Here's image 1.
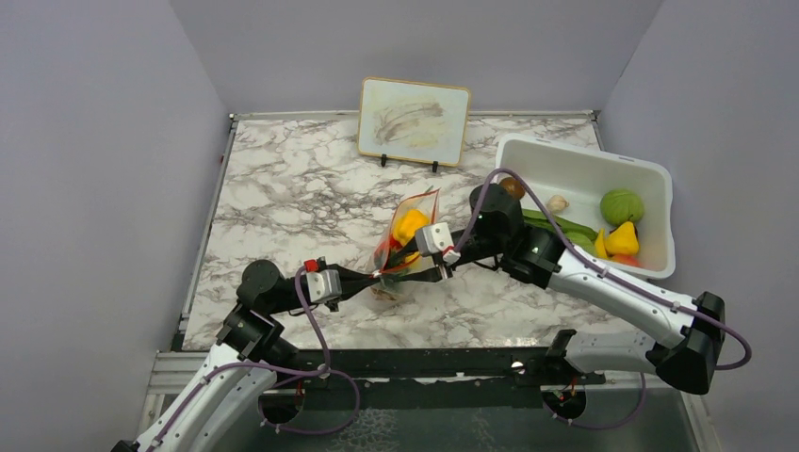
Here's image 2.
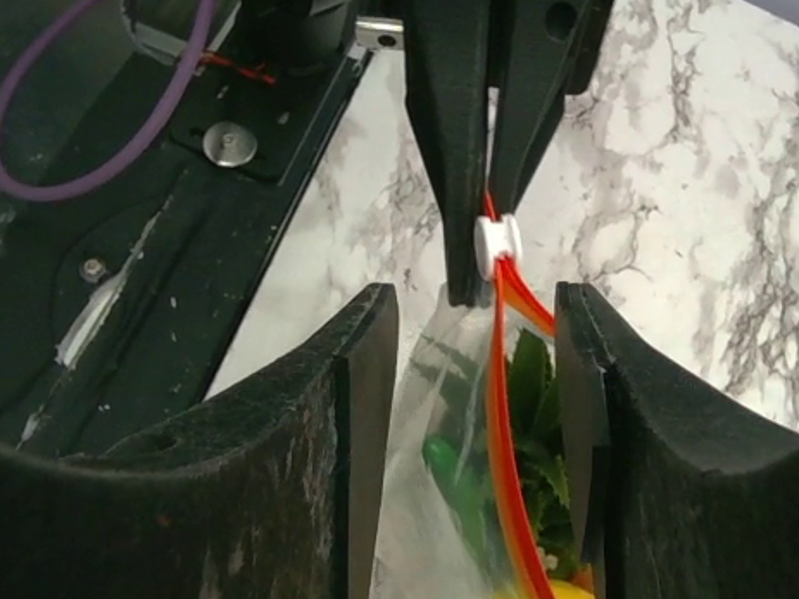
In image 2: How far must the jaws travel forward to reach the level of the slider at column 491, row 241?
3.5 cm
